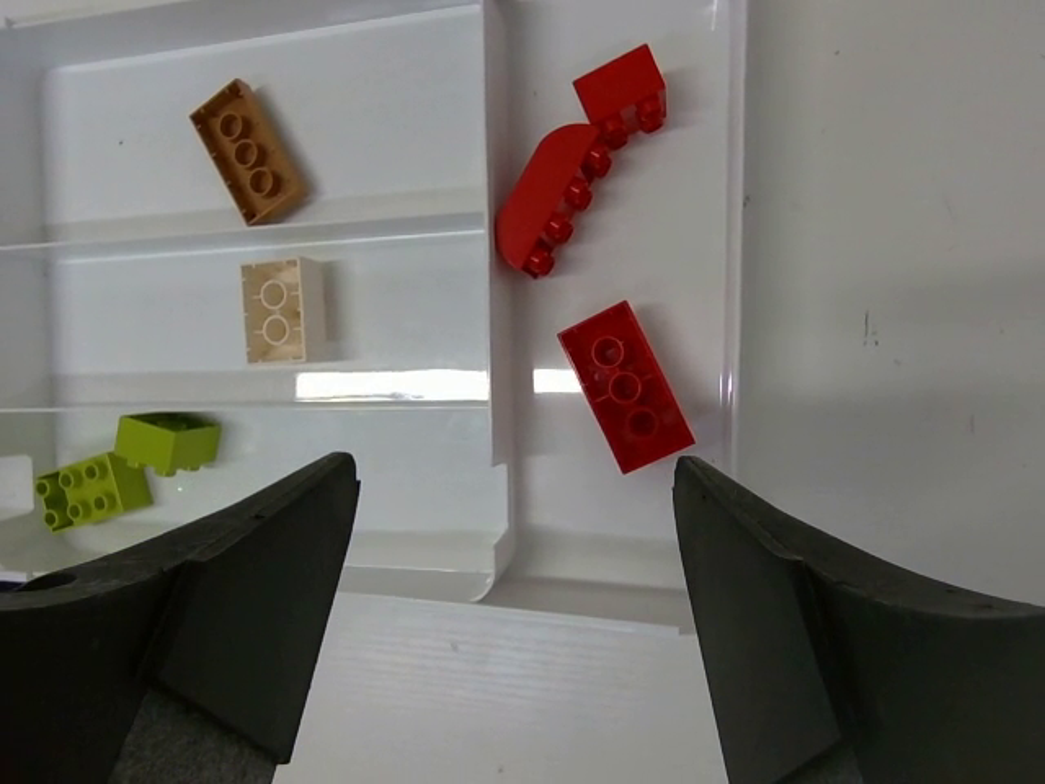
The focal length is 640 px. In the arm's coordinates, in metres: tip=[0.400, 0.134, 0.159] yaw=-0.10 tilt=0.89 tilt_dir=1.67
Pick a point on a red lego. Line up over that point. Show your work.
Red lego: at (626, 387)
Where the gripper would land: (600, 430)
Error right in the picture ~ 0.013 m
Error up in the picture ~ 0.019 m
Picture right, in the arm's axes = (cos(yaw), sin(yaw)) = (cos(-0.10), sin(-0.10)) = (0.995, -0.100)
Picture up, in the arm's axes = (-sin(yaw), cos(yaw)) = (0.100, 0.995)
Move = error right * picture right + error up * picture up = 0.013 * (0.995, -0.100) + 0.019 * (0.100, 0.995) = (0.015, 0.018) m
New position = tip + move = (0.400, 0.134) + (0.015, 0.018) = (0.415, 0.152) m
Distance to move = sqrt(0.015**2 + 0.018**2) = 0.023 m
Lined up before the move (within 0.02 m)? 0.023 >= 0.02, so no
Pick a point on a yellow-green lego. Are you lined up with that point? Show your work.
Yellow-green lego: at (100, 489)
Where the gripper would land: (600, 430)
Error right in the picture ~ -0.247 m
Error up in the picture ~ -0.032 m
Picture right, in the arm's axes = (cos(yaw), sin(yaw)) = (cos(-0.10), sin(-0.10)) = (0.995, -0.100)
Picture up, in the arm's axes = (-sin(yaw), cos(yaw)) = (0.100, 0.995)
Move = error right * picture right + error up * picture up = -0.247 * (0.995, -0.100) + (-0.032) * (0.100, 0.995) = (-0.249, -0.007) m
New position = tip + move = (0.400, 0.134) + (-0.249, -0.007) = (0.151, 0.127) m
Distance to move = sqrt((-0.249)**2 + (-0.007)**2) = 0.249 m
Lined up (within 0.02 m)? 0.249 >= 0.02, so no
